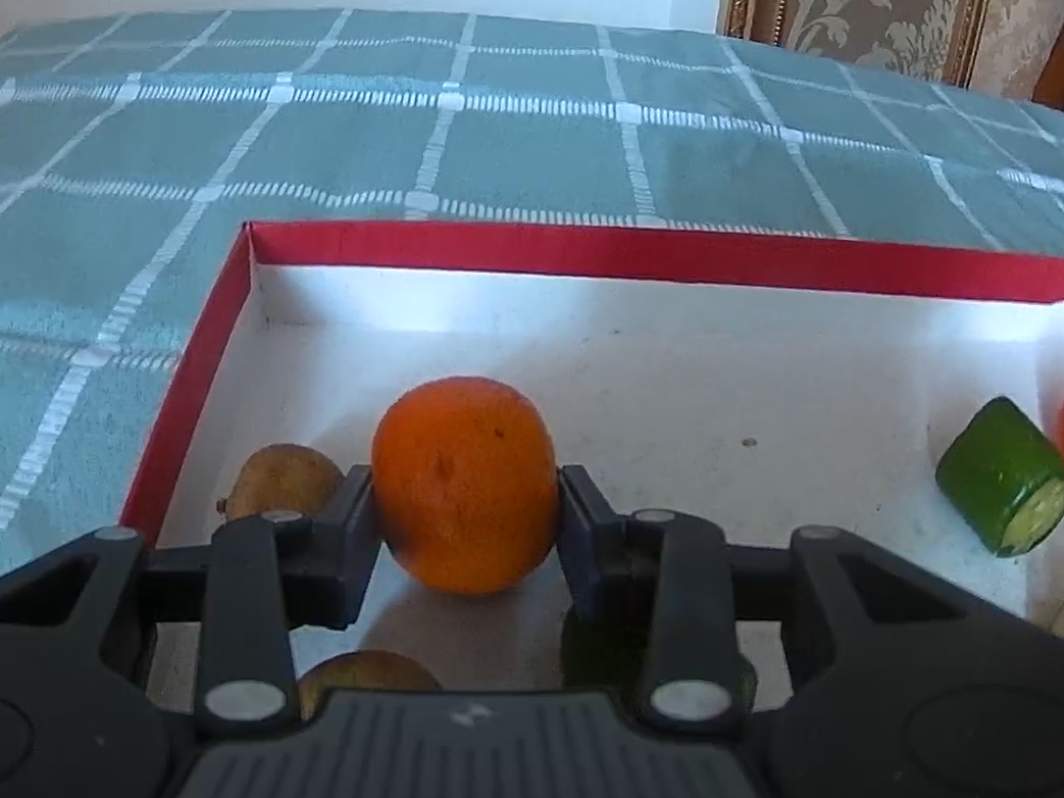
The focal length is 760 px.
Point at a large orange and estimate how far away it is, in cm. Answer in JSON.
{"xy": [465, 483], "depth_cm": 12.3}
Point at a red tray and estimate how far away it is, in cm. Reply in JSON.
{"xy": [652, 243], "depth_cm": 21.4}
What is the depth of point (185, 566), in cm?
8.9
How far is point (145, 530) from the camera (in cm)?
13.2
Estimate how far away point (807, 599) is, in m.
0.080
